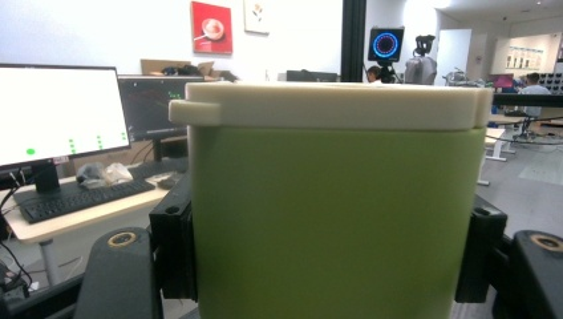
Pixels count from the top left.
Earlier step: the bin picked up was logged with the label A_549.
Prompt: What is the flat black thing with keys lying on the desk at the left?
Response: A computer keyboard

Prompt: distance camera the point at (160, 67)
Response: 275 centimetres or so.

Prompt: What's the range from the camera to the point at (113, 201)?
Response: It's 112 centimetres away.

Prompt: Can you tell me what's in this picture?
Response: A gripper holds a green container with a cream-colored rim in an office-like room with desks, monitors and some equipment in the background.

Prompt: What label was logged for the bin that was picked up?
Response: A_549

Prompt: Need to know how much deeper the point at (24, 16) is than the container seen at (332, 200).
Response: Estimated 201 centimetres.

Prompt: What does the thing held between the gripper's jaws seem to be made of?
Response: Plastic, by the look of it

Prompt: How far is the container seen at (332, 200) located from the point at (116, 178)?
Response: ~144 centimetres

